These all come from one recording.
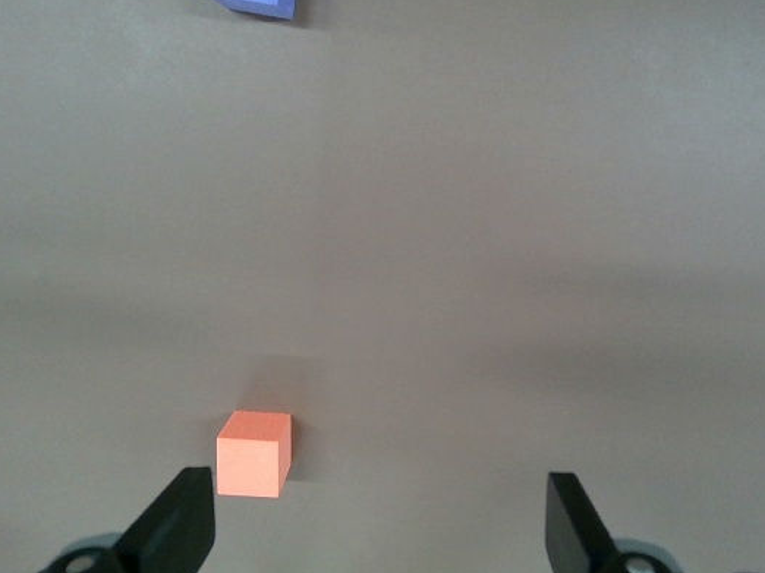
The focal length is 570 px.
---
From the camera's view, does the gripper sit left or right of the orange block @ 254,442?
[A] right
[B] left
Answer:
[A]
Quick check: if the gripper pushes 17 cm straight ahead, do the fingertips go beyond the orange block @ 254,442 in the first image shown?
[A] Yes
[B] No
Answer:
[B]
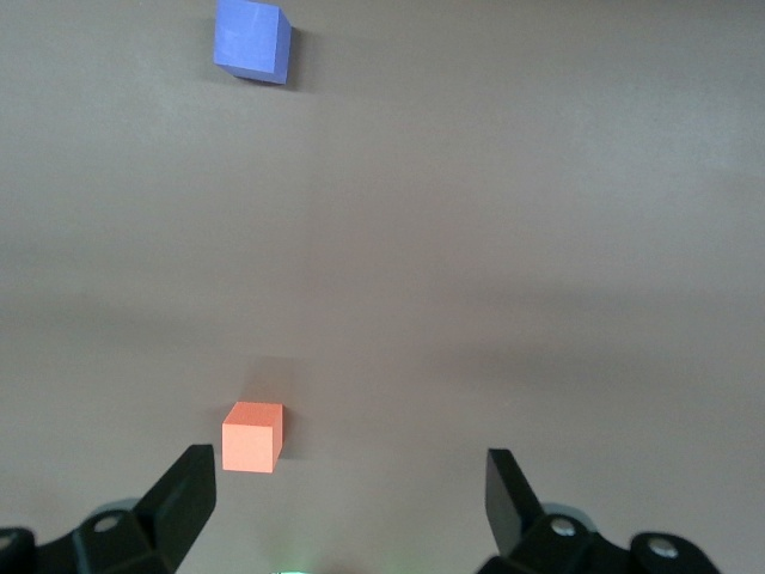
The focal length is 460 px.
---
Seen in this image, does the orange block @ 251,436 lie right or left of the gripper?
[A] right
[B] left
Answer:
[B]
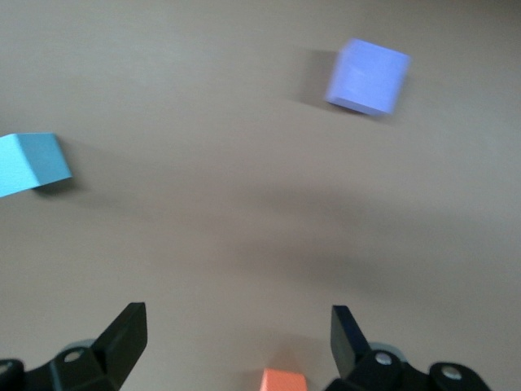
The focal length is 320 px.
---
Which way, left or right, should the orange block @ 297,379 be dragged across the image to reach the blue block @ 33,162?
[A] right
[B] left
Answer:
[B]
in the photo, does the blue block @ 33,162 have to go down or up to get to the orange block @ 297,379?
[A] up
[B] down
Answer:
[B]
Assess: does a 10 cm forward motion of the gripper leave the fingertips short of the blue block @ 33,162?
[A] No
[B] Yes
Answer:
[B]
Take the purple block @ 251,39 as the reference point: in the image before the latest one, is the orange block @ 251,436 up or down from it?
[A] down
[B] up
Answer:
[A]
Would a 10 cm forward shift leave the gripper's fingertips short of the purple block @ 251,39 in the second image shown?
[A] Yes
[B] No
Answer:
[A]
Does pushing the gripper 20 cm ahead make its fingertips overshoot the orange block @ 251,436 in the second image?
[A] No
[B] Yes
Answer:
[A]
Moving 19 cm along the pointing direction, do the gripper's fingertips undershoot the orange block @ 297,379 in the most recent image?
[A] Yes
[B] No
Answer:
[A]
